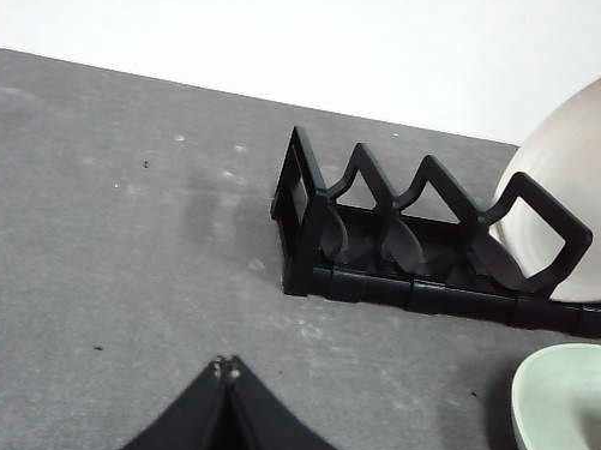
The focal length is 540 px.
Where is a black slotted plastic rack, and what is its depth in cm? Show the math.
Pixel: (378, 255)
Edges: (430, 313), (450, 174)
Size in pixels = √((450 - 430)² + (313 - 174)²) = 140 px
Real size ≈ 10.5 cm
Distance = focal length × real size / size in pixels = 540 × 10.5 / 140 = 40.5 cm
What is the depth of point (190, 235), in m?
0.404
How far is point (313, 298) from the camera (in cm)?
37.0
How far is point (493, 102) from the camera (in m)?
0.750
